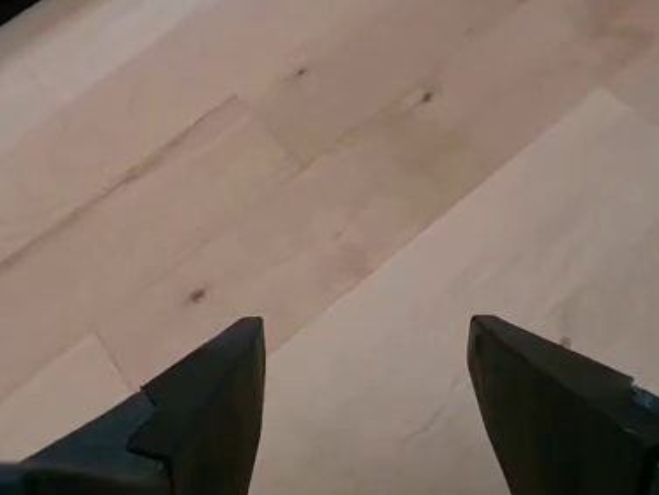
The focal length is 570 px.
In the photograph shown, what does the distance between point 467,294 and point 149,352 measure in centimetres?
10.6

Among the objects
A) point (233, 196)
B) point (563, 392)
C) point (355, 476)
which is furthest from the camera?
point (233, 196)

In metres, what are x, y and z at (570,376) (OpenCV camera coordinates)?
(0.033, 0.018, 0.077)

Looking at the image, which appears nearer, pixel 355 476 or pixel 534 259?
pixel 355 476

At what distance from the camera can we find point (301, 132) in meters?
0.216

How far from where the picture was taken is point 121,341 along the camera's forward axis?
0.623ft

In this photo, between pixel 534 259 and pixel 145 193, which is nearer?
pixel 534 259

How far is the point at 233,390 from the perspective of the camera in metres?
0.082

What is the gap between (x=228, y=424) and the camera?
0.261 ft

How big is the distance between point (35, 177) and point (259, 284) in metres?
0.106

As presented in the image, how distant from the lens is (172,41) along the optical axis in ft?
0.798

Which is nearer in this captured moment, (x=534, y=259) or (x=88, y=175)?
(x=534, y=259)

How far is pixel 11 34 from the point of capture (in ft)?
0.845

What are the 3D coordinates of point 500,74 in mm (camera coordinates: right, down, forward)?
(65, -65, 216)

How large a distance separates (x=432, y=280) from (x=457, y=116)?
0.215 ft

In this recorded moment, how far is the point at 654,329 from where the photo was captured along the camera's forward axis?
0.172 meters

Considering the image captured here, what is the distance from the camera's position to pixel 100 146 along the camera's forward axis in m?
0.225

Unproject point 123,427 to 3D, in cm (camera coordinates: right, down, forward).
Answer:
(-2.4, 2.1, 6.4)

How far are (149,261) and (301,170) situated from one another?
0.210 ft

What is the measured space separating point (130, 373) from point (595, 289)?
152mm

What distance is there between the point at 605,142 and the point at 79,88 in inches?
8.24

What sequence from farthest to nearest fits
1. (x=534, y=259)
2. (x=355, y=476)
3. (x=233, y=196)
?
(x=233, y=196) → (x=534, y=259) → (x=355, y=476)

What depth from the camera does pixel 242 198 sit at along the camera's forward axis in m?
0.207
